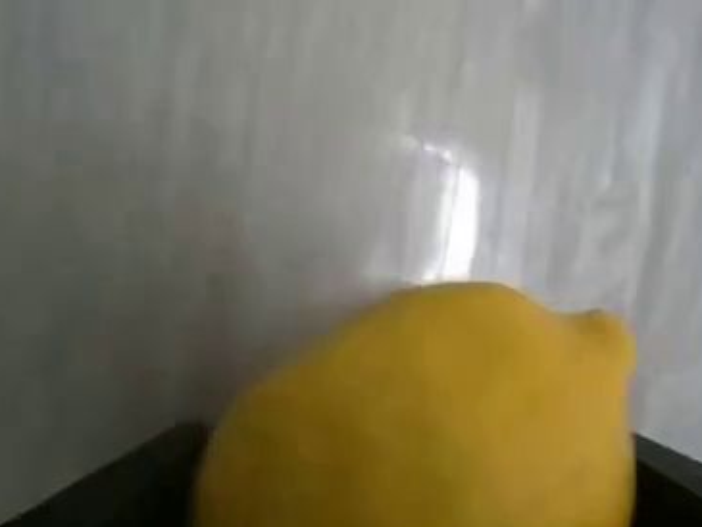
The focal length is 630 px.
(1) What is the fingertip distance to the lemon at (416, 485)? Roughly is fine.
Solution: 4cm, roughly.
